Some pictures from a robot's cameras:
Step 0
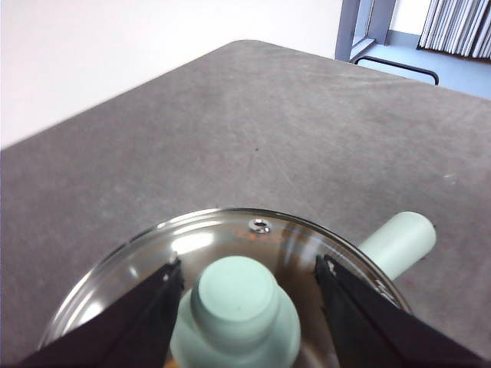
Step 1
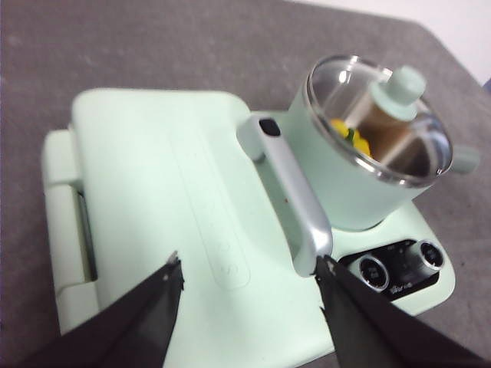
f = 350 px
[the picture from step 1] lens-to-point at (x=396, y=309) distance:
0.084m.
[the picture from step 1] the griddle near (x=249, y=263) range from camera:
0.254m.
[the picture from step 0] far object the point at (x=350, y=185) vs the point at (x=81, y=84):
The point at (x=81, y=84).
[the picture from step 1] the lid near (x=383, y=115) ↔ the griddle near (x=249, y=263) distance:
0.184m.
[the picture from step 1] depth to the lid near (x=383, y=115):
0.319m.
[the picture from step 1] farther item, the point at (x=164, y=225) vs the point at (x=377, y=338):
The point at (x=164, y=225).
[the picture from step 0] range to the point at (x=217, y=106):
0.598m.
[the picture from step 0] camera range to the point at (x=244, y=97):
0.625m.
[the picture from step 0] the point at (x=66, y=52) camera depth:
0.515m.
